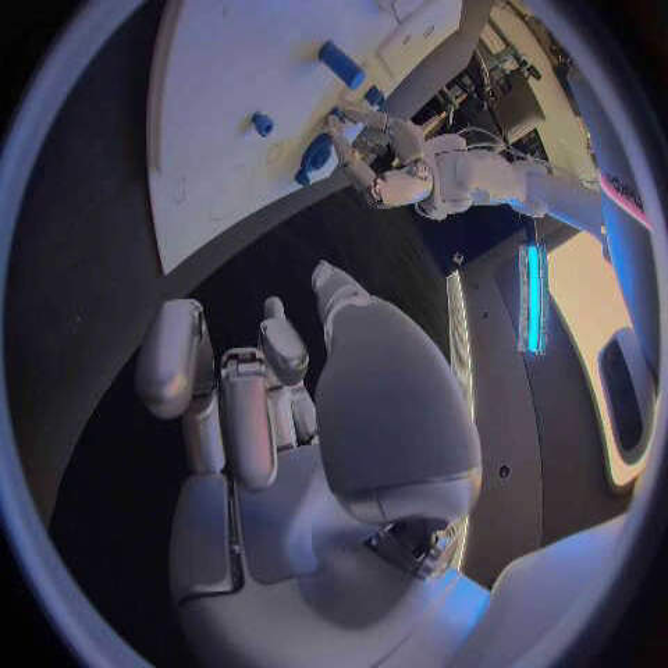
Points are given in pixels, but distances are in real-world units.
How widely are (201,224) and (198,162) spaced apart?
0.070m

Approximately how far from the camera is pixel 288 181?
259 millimetres

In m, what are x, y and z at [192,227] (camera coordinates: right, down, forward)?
(-0.139, -0.087, 0.149)

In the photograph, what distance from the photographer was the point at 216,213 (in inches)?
6.68

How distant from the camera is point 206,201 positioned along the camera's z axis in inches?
5.54

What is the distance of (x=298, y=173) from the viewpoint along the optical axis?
25.6cm

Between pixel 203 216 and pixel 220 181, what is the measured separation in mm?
35

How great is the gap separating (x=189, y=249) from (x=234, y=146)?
105 mm

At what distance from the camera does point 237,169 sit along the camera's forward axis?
145 mm

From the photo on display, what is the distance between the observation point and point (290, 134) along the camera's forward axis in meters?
0.164

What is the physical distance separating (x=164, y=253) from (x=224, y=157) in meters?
0.092

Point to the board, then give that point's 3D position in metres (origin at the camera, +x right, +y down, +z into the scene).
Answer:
(221, 155), at (-0.090, -0.121, 0.115)

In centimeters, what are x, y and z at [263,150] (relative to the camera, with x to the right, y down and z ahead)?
(-6.9, -15.5, 15.5)

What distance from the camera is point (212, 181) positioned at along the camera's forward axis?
0.129m

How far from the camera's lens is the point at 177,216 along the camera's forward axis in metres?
0.119
